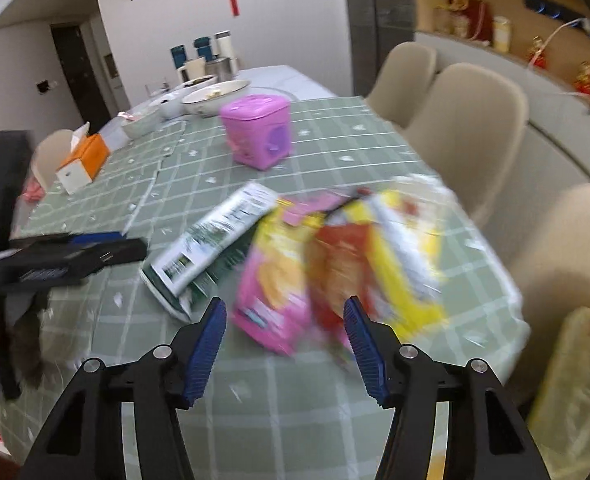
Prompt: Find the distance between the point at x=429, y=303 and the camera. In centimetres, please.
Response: 13.4 centimetres

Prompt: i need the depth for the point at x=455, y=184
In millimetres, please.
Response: 755 millimetres

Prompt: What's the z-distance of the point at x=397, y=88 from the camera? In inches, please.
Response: 38.9 inches

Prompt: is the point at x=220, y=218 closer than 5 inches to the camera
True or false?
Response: false

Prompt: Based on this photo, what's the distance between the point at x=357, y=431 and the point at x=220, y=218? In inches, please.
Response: 8.9 inches

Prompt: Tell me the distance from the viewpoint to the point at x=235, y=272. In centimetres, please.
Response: 24.0 centimetres

